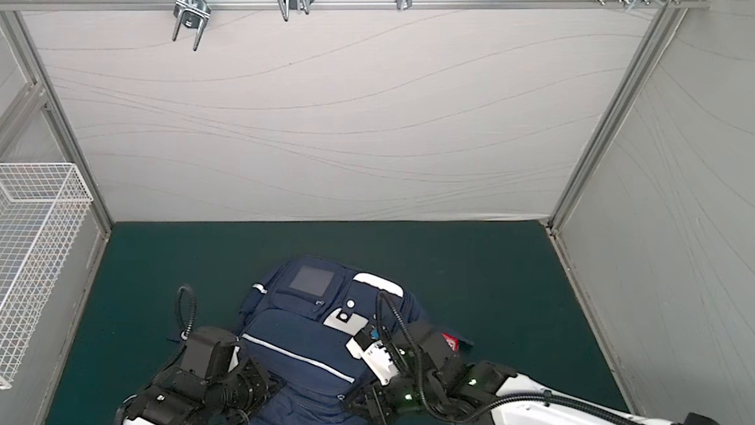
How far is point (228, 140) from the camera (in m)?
1.08
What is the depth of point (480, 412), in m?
0.58
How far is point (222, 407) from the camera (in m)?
0.67
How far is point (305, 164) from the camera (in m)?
1.13
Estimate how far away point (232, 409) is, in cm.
68.4
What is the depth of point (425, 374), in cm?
65.2
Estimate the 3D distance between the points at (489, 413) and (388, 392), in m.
0.18
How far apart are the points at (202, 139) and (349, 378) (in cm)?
62.8
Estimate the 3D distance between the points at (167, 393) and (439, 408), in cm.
35.7
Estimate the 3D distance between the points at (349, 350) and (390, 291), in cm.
28.4
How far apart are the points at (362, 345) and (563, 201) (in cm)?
78.2
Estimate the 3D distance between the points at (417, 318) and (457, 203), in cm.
39.7
